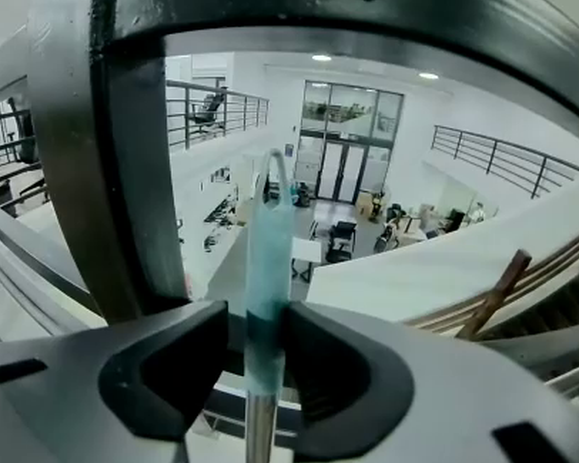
1. please estimate depth for the spot at pixel (216,242)
(Unit: cm)
Approx. 420.1 cm.
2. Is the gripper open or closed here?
Closed around an object
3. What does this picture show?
It shows a wide-angle view from an upper level past dark metal railings, with a gripper in front and a white-walled room with desks, chairs and tall glass doors below.
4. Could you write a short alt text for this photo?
A gripper holds a pale teal object with a metal shaft above a bright, two-level office space.
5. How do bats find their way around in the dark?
Many bats use echolocation, making high-pitched calls and listening for the echoes.
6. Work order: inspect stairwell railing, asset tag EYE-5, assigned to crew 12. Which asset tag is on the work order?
EYE-5
